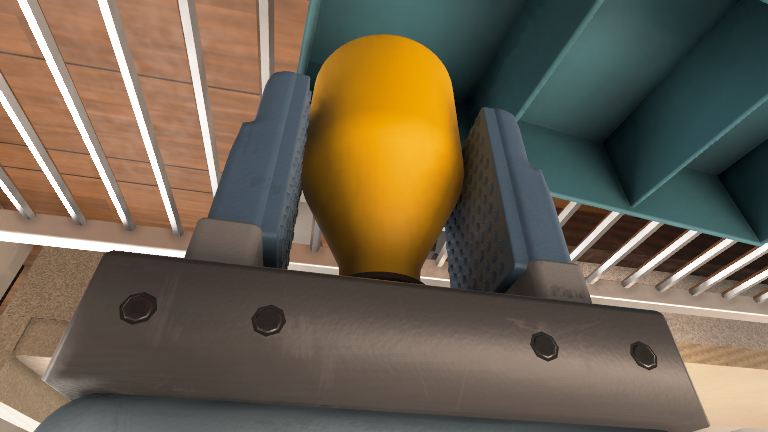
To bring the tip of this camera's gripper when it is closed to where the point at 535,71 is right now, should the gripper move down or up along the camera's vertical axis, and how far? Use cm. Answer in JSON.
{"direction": "up", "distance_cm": 3.3}

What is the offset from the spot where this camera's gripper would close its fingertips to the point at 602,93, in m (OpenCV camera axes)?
(0.111, -0.040, 0.088)

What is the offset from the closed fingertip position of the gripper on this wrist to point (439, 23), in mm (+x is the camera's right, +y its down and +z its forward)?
(24, -63, 61)

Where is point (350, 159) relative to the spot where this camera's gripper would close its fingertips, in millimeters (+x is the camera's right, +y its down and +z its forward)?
(-9, 9, -25)

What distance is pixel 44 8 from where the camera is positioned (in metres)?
1.048

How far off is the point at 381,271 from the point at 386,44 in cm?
7.2

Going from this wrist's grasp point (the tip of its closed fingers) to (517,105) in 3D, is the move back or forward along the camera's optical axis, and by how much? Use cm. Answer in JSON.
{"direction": "forward", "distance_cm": 4.2}

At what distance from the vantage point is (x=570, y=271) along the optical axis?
0.280 feet

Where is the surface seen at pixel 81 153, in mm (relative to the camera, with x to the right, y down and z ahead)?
(-1015, -210, 1431)

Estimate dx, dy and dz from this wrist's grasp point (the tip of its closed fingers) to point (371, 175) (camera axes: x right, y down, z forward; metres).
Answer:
(-0.003, 0.013, -0.027)

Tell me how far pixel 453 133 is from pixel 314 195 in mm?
42

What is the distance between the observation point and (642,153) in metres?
0.213

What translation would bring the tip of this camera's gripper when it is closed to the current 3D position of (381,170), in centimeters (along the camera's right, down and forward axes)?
(-0.1, 1.2, -2.7)

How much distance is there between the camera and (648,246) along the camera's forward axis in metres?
1.511

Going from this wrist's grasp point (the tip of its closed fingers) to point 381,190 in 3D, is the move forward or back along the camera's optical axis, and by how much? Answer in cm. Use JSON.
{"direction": "back", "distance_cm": 2.8}

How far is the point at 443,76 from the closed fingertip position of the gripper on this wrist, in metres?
0.028

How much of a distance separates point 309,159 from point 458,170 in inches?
1.58

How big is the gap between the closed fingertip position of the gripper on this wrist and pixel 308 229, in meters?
0.688

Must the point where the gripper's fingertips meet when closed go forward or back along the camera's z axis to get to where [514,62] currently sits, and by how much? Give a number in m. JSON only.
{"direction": "forward", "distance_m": 0.052}

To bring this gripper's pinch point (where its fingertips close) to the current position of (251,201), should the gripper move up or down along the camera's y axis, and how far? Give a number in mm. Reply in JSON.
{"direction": "down", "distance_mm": 20}
